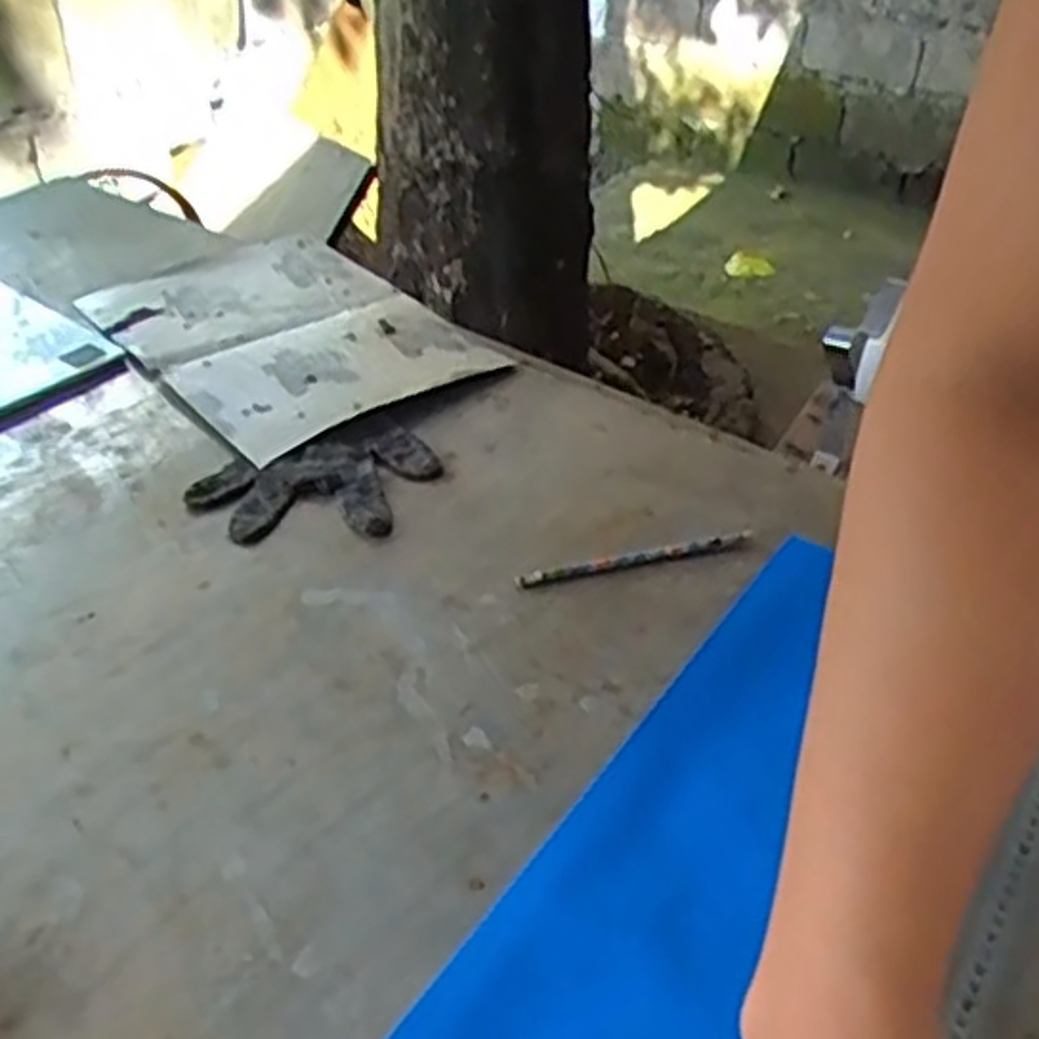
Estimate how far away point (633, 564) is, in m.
0.733
